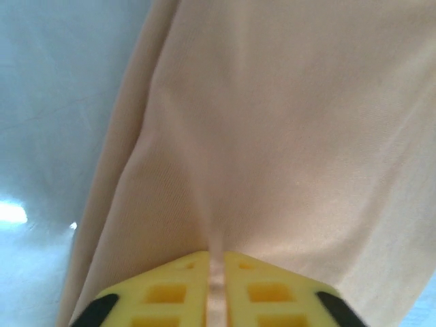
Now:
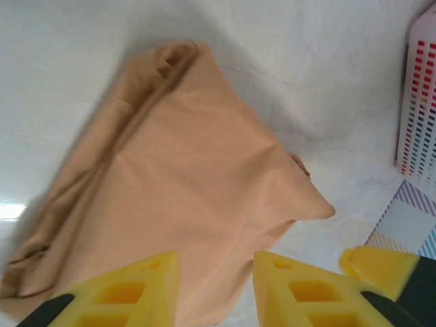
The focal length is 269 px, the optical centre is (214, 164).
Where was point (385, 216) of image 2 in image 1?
out of view
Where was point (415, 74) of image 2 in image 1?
out of view
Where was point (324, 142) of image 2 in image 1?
out of view
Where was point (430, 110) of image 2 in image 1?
out of view
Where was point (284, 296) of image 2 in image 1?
on the gripper
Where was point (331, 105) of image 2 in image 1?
out of view
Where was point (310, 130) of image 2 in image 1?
out of view
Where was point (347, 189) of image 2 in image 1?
out of view
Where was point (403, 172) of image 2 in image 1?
out of view
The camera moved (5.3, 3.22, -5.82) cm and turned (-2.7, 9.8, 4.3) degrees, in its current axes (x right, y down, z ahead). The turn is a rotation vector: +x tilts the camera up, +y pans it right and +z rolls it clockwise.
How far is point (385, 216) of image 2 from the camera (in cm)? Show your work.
Match in image 1: out of view, so can't triangulate
Depth by eye ≈ 62.8 cm
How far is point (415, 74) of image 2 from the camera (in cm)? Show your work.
Match in image 1: out of view, so can't triangulate
Depth by eye ≈ 32.5 cm
